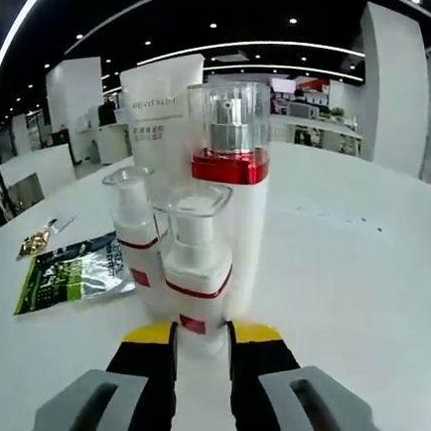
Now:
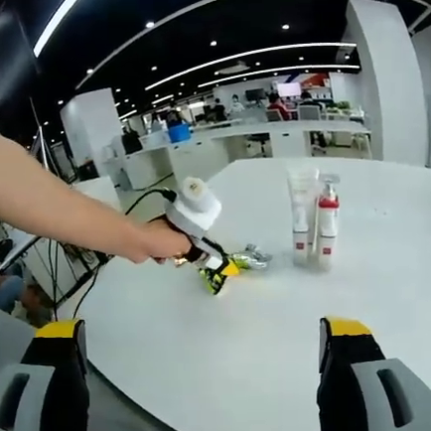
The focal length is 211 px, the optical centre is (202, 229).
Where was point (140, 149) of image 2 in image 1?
[113, 122]
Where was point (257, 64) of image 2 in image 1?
[257, 56]
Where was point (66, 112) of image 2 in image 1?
[51, 77]
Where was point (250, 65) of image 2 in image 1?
[250, 56]
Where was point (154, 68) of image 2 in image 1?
[148, 42]
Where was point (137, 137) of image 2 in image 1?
[113, 109]
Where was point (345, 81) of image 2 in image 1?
[344, 92]
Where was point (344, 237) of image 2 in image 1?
[292, 265]
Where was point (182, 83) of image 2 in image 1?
hidden
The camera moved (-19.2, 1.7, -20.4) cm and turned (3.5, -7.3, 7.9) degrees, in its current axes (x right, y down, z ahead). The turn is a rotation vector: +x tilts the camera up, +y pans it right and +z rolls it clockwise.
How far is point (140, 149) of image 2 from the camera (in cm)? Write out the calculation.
In image 1: (113, 122)
Lens distortion: too large to triangulate
Depth: about 344.1 cm
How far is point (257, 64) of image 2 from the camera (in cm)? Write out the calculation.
In image 1: (257, 56)
Lens distortion: too large to triangulate
Depth: about 444.6 cm
